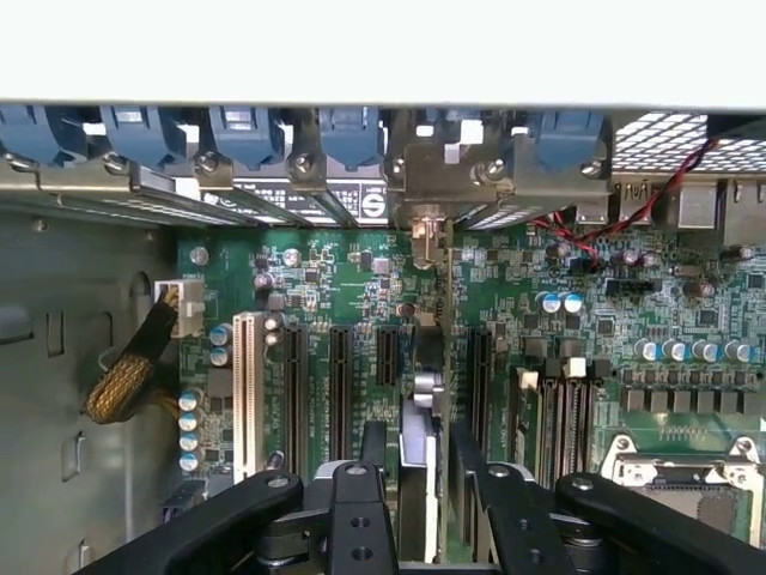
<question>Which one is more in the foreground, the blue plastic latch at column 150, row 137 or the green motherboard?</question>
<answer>the blue plastic latch</answer>
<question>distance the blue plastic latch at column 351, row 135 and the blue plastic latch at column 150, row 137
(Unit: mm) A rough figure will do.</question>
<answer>38 mm</answer>
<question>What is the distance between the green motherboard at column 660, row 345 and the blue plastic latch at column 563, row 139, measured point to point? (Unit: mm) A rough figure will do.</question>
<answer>162 mm</answer>
